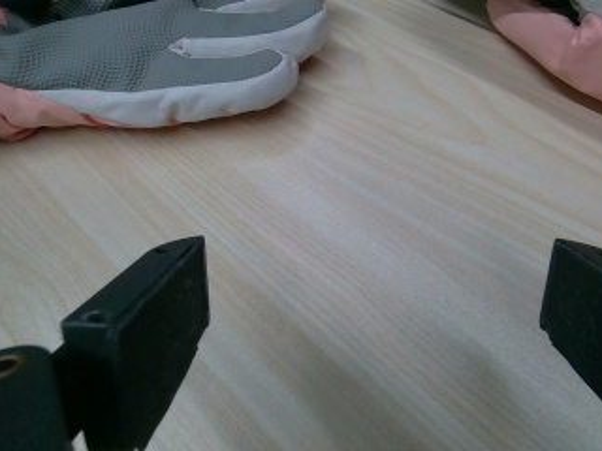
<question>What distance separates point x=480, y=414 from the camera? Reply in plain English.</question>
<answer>Relative to the camera, point x=480, y=414 sits at a depth of 111 mm.</answer>
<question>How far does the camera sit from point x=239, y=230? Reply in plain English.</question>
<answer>The depth of point x=239, y=230 is 156 mm.</answer>
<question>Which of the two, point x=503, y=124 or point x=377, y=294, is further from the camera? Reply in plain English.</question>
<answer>In this photo, of point x=503, y=124 and point x=377, y=294, the more distant one is point x=503, y=124.</answer>
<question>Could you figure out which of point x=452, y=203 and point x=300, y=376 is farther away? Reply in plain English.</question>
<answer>Comparing how far point x=452, y=203 and point x=300, y=376 are from the camera, the farther is point x=452, y=203.</answer>
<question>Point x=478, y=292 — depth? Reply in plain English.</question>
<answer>The z-distance from the camera to point x=478, y=292 is 129 mm.</answer>
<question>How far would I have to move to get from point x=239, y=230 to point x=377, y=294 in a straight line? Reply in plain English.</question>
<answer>The distance of point x=239, y=230 from point x=377, y=294 is about 57 mm.</answer>
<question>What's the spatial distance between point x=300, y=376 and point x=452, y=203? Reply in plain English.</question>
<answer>The real-world distance between point x=300, y=376 and point x=452, y=203 is approximately 81 mm.</answer>
